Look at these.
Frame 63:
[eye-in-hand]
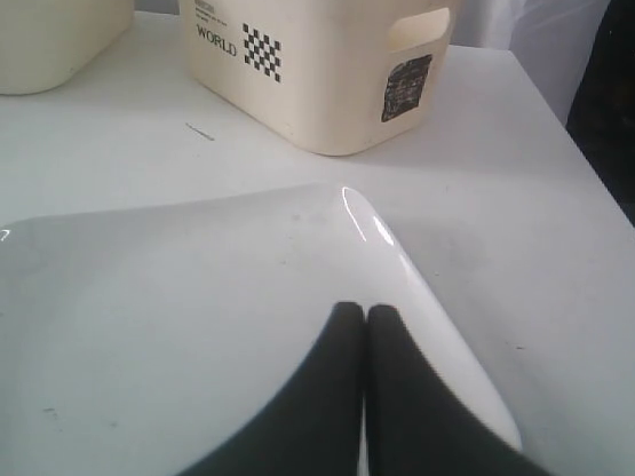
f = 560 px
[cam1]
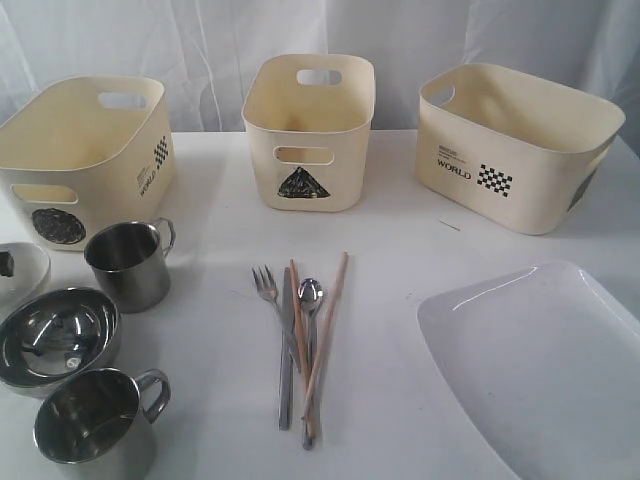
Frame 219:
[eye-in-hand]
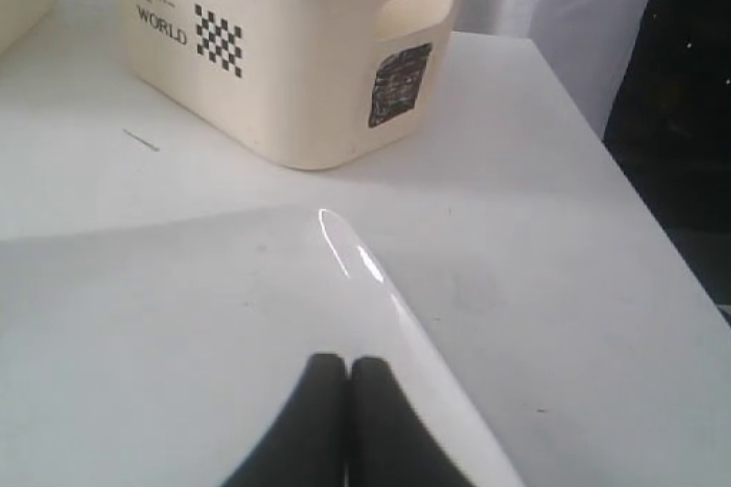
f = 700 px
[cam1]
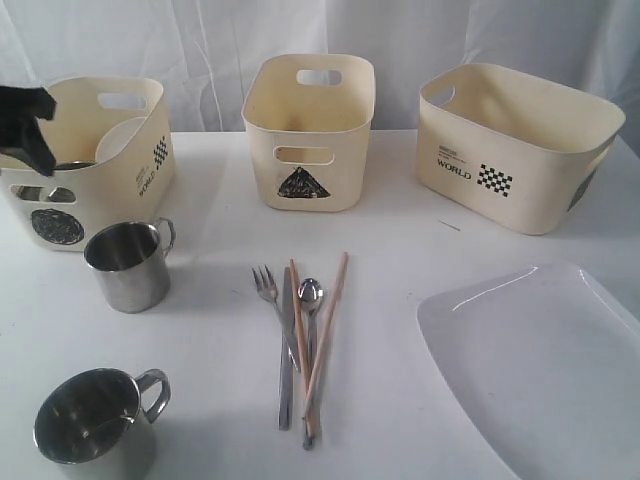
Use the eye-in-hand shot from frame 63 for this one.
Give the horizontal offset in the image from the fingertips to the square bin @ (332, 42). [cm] left by 1.8
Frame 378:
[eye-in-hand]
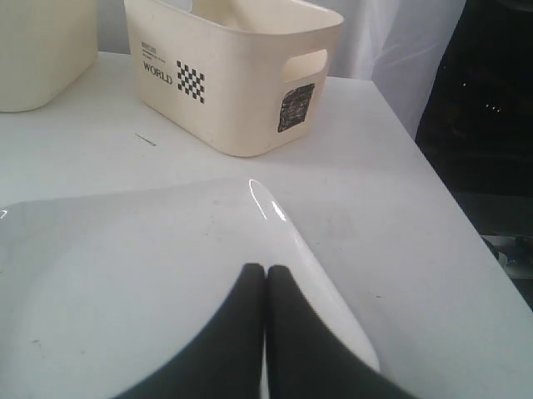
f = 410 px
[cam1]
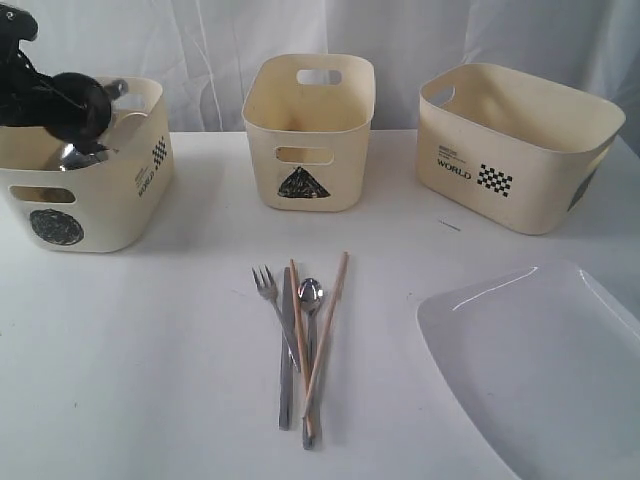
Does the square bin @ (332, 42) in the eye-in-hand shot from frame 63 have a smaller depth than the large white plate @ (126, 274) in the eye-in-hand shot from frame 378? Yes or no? No
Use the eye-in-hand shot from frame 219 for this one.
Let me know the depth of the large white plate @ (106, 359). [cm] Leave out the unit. 32.4
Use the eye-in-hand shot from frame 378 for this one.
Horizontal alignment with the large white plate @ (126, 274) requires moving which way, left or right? left
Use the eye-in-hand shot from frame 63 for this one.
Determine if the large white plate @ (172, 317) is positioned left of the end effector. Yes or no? Yes
